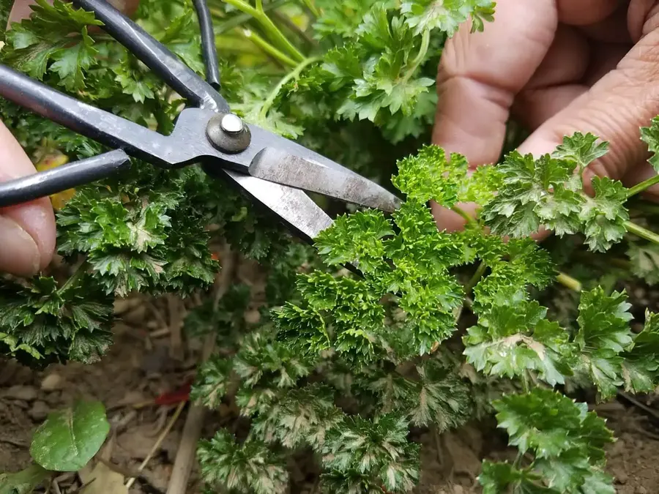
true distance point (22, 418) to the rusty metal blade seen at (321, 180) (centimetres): 11
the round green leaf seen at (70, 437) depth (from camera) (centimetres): 22
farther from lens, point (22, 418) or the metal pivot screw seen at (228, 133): point (22, 418)
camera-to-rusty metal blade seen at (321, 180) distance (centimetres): 21
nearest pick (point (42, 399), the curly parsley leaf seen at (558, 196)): curly parsley leaf seen at (558, 196)
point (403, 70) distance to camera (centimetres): 22
